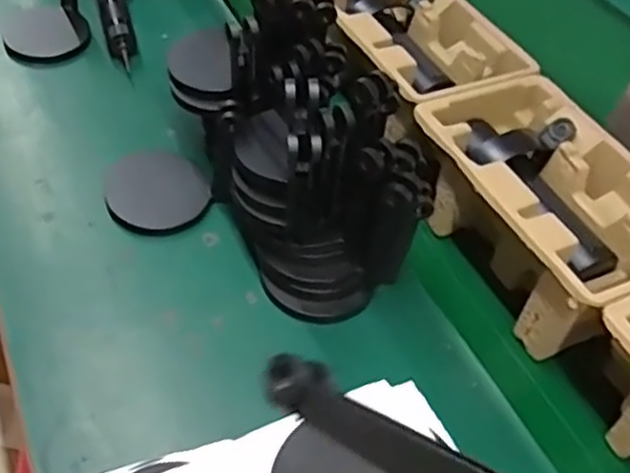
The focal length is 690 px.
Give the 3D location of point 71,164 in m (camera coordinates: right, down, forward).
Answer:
(-0.241, -0.070, 0.655)

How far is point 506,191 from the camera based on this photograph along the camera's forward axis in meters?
0.566

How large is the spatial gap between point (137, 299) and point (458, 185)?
0.297m

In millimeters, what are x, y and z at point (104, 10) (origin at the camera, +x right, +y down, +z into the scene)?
(-248, -265, 774)

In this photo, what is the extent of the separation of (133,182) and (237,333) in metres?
0.189

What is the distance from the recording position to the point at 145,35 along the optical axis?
81.2 centimetres

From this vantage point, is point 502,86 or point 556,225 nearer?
point 556,225

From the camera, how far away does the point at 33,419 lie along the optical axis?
1.629 ft

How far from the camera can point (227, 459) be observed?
399 millimetres

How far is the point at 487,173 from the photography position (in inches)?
22.70

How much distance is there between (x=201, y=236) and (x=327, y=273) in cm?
12.4

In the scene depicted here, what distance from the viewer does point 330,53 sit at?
621 millimetres

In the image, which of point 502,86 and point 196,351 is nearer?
point 196,351

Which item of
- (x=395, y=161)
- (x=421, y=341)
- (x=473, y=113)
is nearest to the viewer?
(x=395, y=161)

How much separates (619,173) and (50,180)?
1.676 ft

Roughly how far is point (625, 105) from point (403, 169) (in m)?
0.320

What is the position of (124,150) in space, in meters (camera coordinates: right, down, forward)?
(-0.193, -0.087, 0.675)

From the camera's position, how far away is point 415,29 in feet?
2.436

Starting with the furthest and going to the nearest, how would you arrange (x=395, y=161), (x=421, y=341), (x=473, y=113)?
(x=473, y=113), (x=421, y=341), (x=395, y=161)

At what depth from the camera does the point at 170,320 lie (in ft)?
1.895

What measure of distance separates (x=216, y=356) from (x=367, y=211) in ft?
0.554

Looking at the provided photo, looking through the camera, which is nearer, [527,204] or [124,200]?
[527,204]

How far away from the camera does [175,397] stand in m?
0.538
